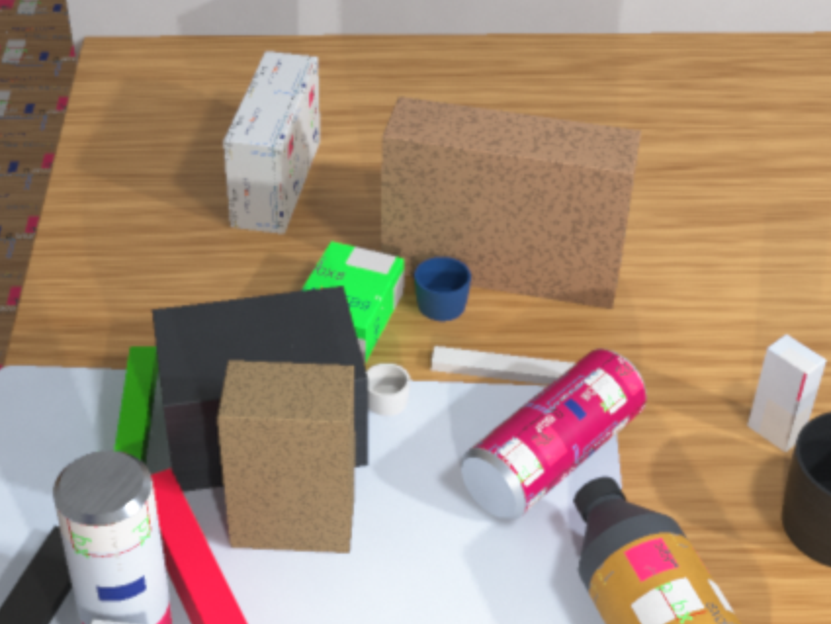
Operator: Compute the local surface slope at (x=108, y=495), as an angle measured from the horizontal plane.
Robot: roughly 0°
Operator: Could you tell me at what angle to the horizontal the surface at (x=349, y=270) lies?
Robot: roughly 0°
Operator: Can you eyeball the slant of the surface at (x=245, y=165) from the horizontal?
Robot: roughly 90°
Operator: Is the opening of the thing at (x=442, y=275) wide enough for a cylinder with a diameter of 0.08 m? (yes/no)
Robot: no
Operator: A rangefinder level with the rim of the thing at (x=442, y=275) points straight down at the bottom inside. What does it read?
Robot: roughly 0.03 m
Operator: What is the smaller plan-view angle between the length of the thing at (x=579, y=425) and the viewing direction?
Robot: roughly 42°
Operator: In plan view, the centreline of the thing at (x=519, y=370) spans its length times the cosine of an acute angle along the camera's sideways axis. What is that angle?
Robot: roughly 9°
